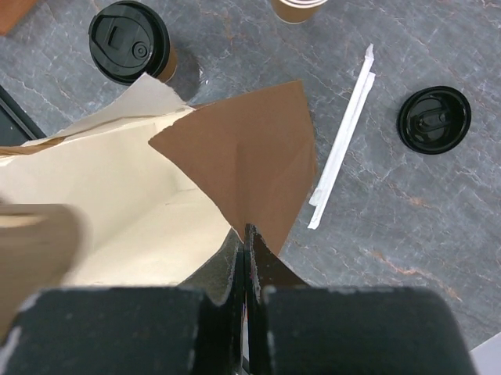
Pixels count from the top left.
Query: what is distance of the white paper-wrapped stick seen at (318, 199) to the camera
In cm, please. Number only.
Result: 45.4
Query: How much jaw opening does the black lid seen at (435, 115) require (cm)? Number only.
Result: 9.3
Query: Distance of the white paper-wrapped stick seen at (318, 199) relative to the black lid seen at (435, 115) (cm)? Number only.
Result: 19.6
